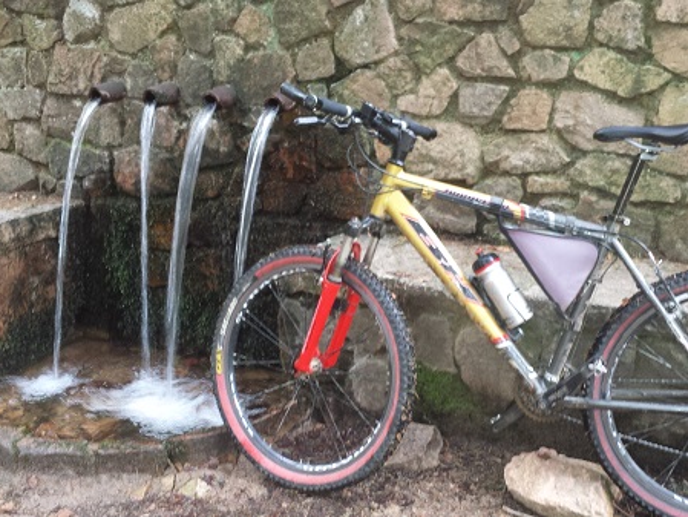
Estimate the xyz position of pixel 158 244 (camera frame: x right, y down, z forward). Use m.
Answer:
(-0.99, -0.07, 4.26)

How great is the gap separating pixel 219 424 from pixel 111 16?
7.21 feet

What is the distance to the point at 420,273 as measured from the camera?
3.17 m

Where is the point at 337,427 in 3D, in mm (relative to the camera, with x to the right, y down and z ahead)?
(-25, 715, 3310)

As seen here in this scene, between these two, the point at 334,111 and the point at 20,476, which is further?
the point at 20,476

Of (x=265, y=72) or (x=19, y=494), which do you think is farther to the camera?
(x=265, y=72)

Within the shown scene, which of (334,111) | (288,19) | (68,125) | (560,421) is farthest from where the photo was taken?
(68,125)

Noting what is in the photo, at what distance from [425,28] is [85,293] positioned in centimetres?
238

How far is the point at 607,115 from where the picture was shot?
320 cm

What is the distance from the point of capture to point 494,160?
3430 millimetres

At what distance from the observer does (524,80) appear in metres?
3.31

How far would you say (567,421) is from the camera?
9.93ft

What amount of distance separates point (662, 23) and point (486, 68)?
73cm

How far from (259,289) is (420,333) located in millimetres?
692

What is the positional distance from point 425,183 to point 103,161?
2304mm

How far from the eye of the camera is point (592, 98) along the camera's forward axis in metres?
3.21

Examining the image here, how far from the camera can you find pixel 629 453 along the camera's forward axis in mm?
2845

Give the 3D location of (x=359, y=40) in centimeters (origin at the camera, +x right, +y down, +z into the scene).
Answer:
(7, -99, 355)

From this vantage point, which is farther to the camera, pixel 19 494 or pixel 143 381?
pixel 143 381

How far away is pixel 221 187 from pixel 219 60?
0.63 meters

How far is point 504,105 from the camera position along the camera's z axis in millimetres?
3371

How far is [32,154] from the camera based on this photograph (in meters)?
4.49

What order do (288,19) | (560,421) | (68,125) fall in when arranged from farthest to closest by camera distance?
(68,125) → (288,19) → (560,421)
